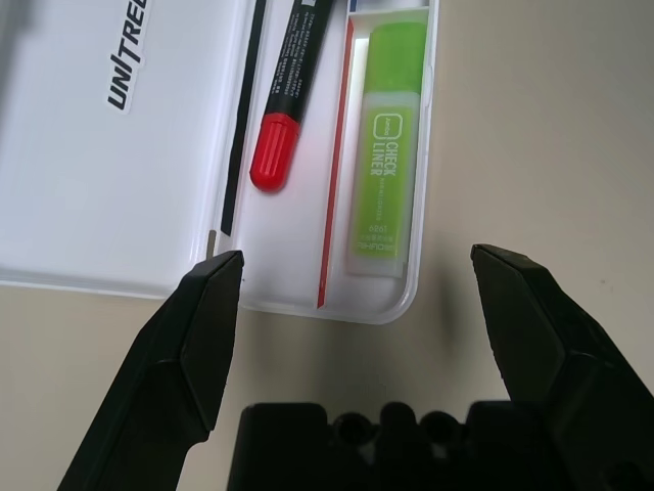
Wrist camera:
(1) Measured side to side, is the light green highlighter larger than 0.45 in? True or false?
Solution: true
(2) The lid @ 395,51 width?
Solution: 1.0 in
